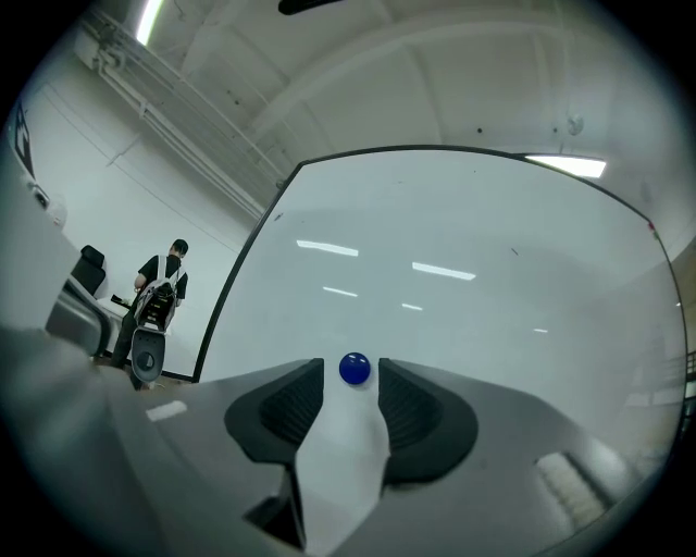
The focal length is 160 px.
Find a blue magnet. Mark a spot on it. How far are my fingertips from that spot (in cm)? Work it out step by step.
Where the fingertips would meet: at (338, 356), depth ≈ 10.7 cm
Blue magnet: at (355, 369), depth ≈ 13.9 cm
Forward = object depth - fingertip depth = 13.9 - 10.7 = 3.2 cm
Right of the fingertips ≈ 1.3 cm
Down from the fingertips ≈ 3.0 cm
Distance = √(forward² + right² + down²) = √(3.2² + 1.3² + 3.0²) = 4.6 cm
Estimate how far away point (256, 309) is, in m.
0.209
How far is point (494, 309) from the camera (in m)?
0.127
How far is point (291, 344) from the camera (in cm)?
17.2
